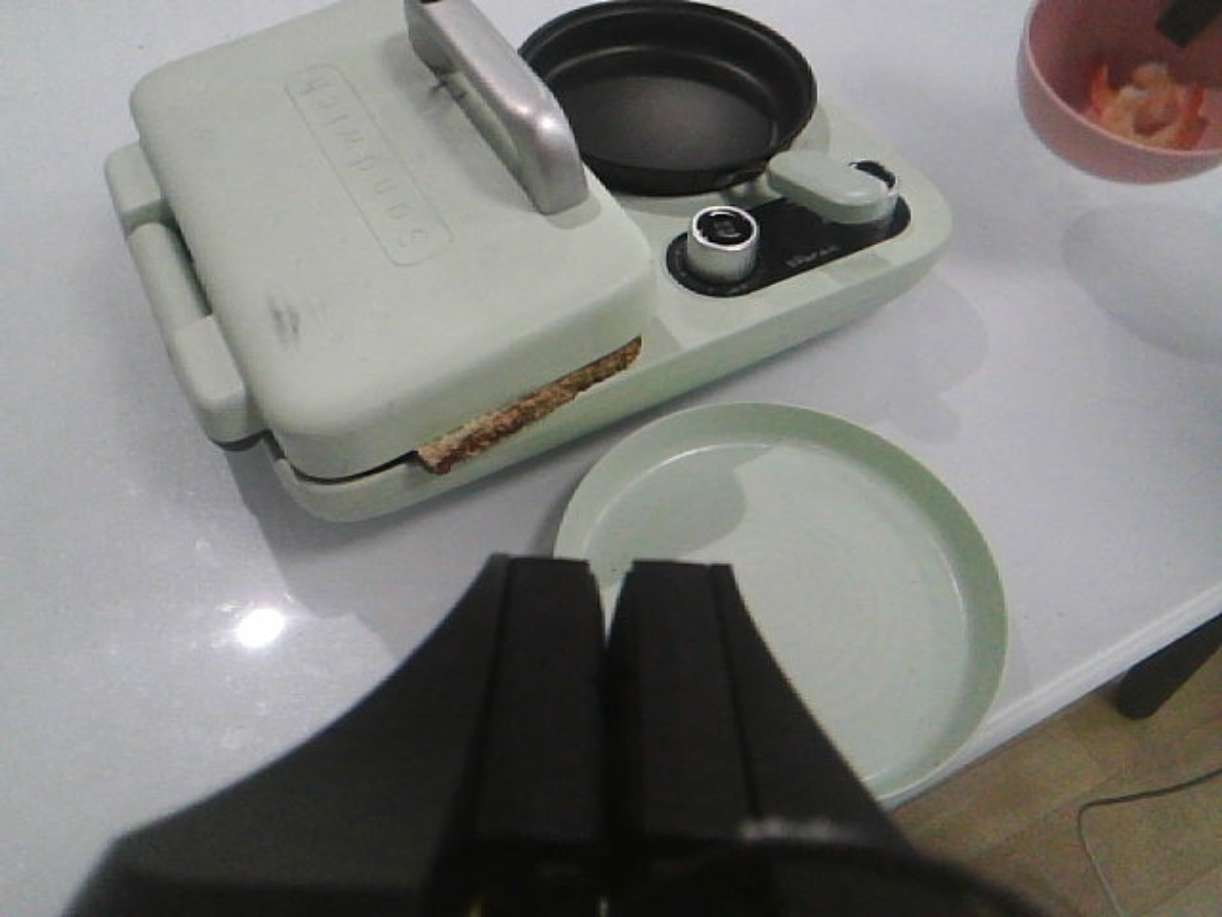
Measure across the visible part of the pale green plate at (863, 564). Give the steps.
Actual span ≈ 18.1 cm
Edge pixels: (627, 438), (993, 697)
Apparent span = √((993 - 627)² + (697 - 438)²) = 448 px
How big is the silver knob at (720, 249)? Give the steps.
Actual span ≈ 3.7 cm
Edge pixels: (716, 283), (727, 207)
Apparent span = √((727 - 716)² + (283 - 207)²) = 77 px
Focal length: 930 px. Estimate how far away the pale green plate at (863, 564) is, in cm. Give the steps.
Depth = focal length × actual span / apparent span = 930 × 18.1 / 448 = 37.6 cm
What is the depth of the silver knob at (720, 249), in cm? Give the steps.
Depth = focal length × actual span / apparent span = 930 × 3.7 / 77 = 44.7 cm
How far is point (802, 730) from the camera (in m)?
0.083
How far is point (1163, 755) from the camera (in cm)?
116.5
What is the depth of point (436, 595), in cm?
39.8
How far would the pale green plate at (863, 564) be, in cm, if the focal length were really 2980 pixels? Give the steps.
Depth = focal length × actual span / apparent span = 2980 × 18.1 / 448 = 120.4 cm
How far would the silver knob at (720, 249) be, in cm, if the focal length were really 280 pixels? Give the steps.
Depth = focal length × actual span / apparent span = 280 × 3.7 / 77 = 13.5 cm
